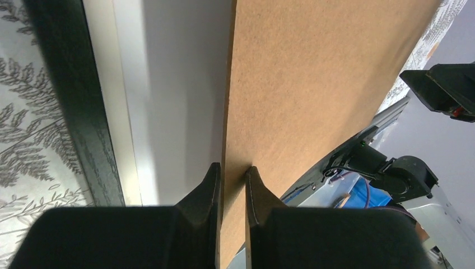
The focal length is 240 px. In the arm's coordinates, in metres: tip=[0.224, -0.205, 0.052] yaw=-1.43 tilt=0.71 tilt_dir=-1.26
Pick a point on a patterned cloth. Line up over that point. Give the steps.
Patterned cloth: at (43, 184)
Spot straight below the gripper: (195, 129)
Error right in the image ≈ -0.090 m
Error up in the image ≈ 0.014 m (measured parallel to the ground, though from here the point appears below the landing spot)
Image right, in the arm's axes = (cos(yaw), sin(yaw)) = (cos(-1.43), sin(-1.43)) = (0.140, -0.990)
Image up, in the arm's axes = (-sin(yaw), cos(yaw)) = (0.990, 0.140)
Move = error right · image right + error up · image up = -0.090 · (0.140, -0.990) + 0.014 · (0.990, 0.140) = (0.001, 0.091) m
New position = tip + move = (0.224, -0.205) + (0.001, 0.091) = (0.225, -0.114) m
Distance to move = √(0.001² + 0.091²) = 0.091 m
Lined up to begin with (within 0.02 m)? 0.091 ≥ 0.02, so no
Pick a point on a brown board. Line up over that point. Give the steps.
Brown board: at (320, 51)
Spot straight below the gripper: (195, 129)
Error right in the image ≈ 0.084 m
Error up in the image ≈ 0.047 m
Image right, in the arm's axes = (cos(yaw), sin(yaw)) = (cos(-1.43), sin(-1.43)) = (0.140, -0.990)
Image up, in the arm's axes = (-sin(yaw), cos(yaw)) = (0.990, 0.140)
Move = error right · image right + error up · image up = 0.084 · (0.140, -0.990) + 0.047 · (0.990, 0.140) = (0.058, -0.077) m
New position = tip + move = (0.224, -0.205) + (0.058, -0.077) = (0.282, -0.282) m
Distance to move = √(0.058² + (-0.077)²) = 0.096 m
Lined up to begin with (within 0.02 m)? 0.096 ≥ 0.02, so no
